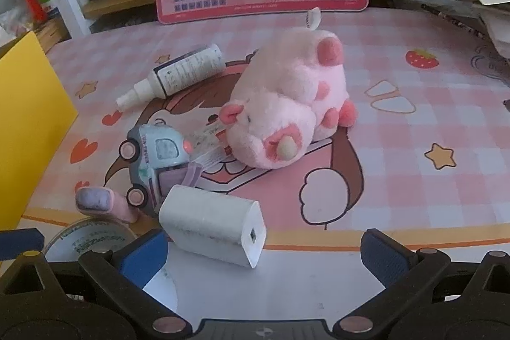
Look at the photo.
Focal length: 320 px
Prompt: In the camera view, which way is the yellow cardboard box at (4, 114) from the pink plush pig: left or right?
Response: left

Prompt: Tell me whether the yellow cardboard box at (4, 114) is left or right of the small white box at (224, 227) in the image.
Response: left

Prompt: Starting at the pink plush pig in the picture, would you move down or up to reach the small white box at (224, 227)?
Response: down

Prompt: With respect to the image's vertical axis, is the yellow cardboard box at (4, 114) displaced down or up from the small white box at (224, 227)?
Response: up

